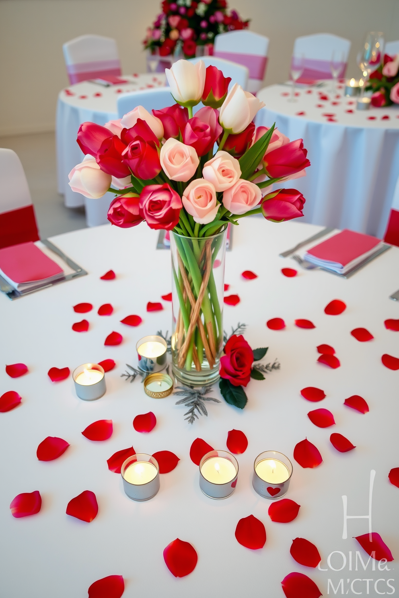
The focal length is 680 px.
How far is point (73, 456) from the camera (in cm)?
94.9
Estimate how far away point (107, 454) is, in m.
0.951
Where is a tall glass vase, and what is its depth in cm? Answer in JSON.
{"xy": [197, 307], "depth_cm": 98.0}
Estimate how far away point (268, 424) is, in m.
0.999
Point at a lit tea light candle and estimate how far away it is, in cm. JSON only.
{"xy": [218, 474], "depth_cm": 90.8}
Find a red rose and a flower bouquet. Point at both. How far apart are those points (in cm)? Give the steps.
Red rose: pixel (237, 361), depth: about 102.5 cm
Flower bouquet: pixel (194, 193), depth: about 84.6 cm
Gap across the image: about 23.4 cm
Depth gap = 102.5 - 84.6 = 17.9 cm
Distance = sqrt(gap across the image^2 + depth gap^2) = sqrt(23.4^2 + 17.9^2) = 29.5 cm
